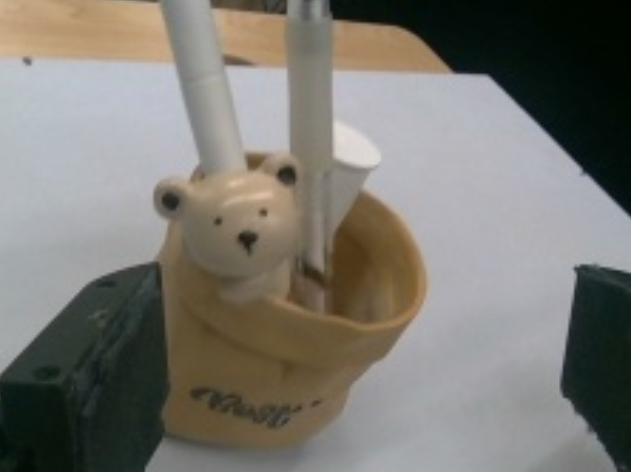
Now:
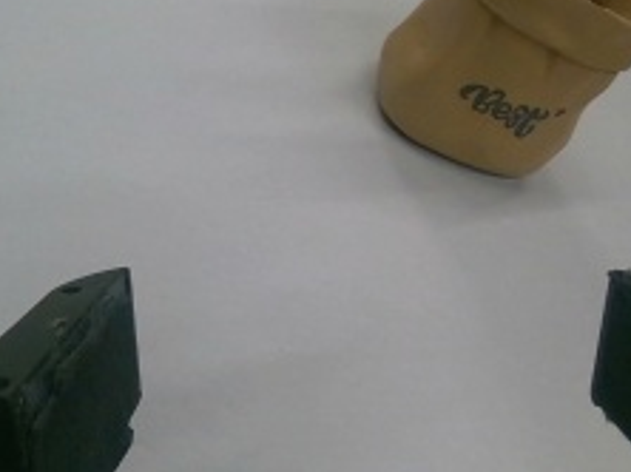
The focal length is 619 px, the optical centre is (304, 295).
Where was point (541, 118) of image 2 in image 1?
[294, 411]
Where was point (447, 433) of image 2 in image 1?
out of view
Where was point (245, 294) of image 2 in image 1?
out of view
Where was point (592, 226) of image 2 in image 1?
out of view
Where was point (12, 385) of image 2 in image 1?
on the gripper
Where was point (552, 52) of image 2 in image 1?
[284, 361]
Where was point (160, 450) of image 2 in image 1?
out of view
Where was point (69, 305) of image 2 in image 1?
on the gripper
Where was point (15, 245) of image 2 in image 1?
out of view
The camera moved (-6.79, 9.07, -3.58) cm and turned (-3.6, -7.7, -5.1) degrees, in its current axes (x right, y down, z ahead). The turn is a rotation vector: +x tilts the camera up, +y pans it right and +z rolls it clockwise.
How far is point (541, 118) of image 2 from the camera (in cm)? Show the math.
Match in image 1: (294, 411)
Lens distortion: small
Without the rotation = (294, 411) rotated by (3.6, 7.7, 5.1) degrees = (369, 374)
Parallax in y = 374 − 118 = 256 px
Pixels from centre = 374 − 295 = 79 px
Depth = (focal length × move down − pixels from centre × move ahead) ÷ parallax = (619 × 9.07 − 79 × (-3.58)) ÷ 256 = (5614.33 − (-282.82)) ÷ 256 = 5897.15 ÷ 256 = 23.0 cm
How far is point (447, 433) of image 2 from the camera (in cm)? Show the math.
Match in image 1: out of view, so can't triangulate
Estimated depth ≈ 17.9 cm
